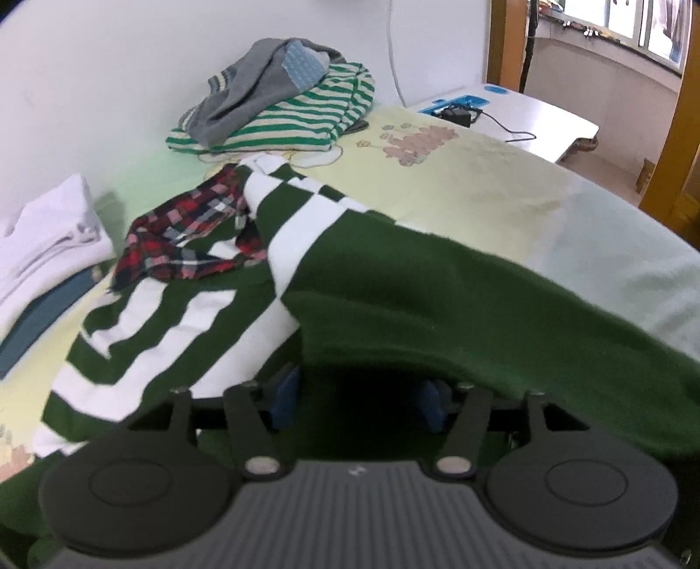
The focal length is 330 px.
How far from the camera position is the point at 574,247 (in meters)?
0.251

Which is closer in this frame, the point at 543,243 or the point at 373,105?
the point at 543,243

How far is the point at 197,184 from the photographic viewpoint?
0.372 m

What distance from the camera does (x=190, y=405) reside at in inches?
3.28

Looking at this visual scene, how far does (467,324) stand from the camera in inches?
7.22

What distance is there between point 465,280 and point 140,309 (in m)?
0.255

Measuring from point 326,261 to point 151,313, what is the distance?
157 mm

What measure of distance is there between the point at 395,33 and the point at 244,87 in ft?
1.804

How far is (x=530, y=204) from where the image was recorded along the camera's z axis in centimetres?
29.2

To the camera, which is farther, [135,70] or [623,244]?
[135,70]

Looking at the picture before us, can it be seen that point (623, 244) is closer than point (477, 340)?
No

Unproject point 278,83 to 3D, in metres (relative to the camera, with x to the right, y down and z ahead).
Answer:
(-0.114, -0.293, 0.381)

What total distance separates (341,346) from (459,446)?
0.351 feet

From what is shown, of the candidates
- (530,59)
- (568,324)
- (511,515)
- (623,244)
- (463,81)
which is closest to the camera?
(511,515)

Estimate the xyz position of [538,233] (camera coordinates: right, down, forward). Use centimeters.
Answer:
(16.3, -5.3, 26.4)

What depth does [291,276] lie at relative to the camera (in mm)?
209

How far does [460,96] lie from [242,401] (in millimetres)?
1094

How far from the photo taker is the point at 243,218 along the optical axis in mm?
295

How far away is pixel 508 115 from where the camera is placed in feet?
2.565

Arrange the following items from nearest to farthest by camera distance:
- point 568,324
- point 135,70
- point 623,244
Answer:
point 568,324
point 623,244
point 135,70

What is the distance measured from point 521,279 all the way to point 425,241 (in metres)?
0.069

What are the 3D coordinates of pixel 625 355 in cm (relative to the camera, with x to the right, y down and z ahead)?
(16.8, 4.0, 15.3)

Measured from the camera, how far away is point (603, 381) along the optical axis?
0.152 m
